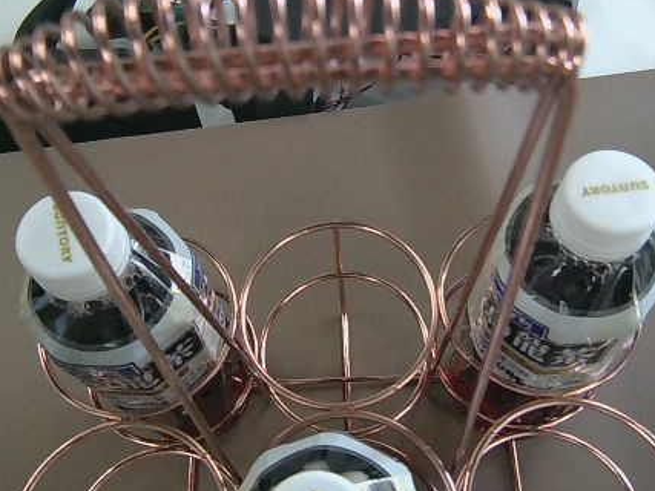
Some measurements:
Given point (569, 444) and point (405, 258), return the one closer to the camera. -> Point (569, 444)
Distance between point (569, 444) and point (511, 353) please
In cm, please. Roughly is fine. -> Around 15 cm
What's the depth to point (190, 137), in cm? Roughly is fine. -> Around 50 cm
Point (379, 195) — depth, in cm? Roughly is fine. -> Around 47 cm
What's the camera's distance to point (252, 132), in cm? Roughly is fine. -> Around 50 cm
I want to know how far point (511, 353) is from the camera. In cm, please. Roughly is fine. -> Around 27 cm
